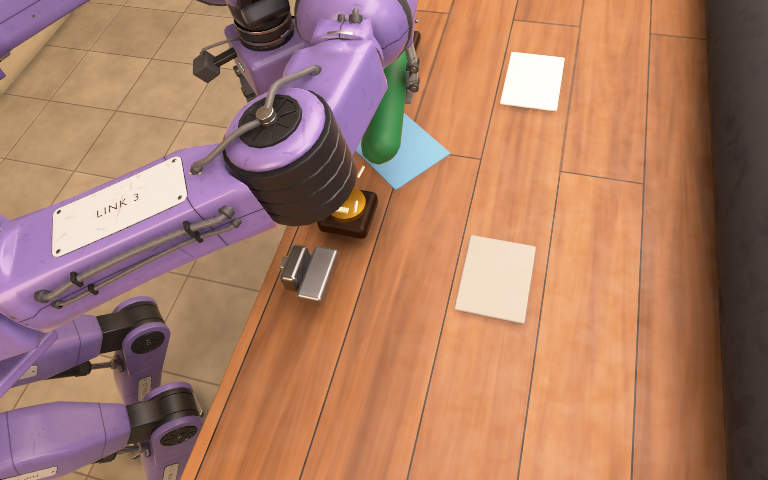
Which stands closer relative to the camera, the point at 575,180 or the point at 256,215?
the point at 256,215

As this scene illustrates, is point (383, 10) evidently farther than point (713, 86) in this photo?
No

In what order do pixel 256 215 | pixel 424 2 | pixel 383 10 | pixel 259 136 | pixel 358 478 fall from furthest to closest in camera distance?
pixel 424 2, pixel 358 478, pixel 383 10, pixel 256 215, pixel 259 136

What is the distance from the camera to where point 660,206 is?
2.910 ft

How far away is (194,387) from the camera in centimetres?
157.6

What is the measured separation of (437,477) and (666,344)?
355 millimetres

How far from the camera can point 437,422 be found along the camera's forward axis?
0.738m

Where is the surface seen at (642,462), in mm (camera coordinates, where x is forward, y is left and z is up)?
(694, -313, -270)

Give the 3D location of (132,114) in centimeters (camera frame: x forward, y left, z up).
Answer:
(217.5, 95.6, 47.7)

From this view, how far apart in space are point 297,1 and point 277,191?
0.711ft

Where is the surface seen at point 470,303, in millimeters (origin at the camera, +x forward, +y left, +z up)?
(818, -124, -91)

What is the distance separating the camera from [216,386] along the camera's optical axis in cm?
157.2

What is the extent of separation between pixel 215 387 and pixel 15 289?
118.0 cm

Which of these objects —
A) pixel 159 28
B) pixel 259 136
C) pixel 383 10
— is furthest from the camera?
pixel 159 28

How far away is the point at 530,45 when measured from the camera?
1106mm

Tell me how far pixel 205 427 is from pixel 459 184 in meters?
0.527

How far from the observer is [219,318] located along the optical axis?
5.522 feet

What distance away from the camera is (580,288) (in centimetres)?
82.3

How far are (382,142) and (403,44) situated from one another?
212 millimetres

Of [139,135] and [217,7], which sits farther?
[217,7]

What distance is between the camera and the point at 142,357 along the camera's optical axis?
1193mm

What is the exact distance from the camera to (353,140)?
0.517 m

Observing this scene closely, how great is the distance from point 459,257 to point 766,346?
40.2 cm
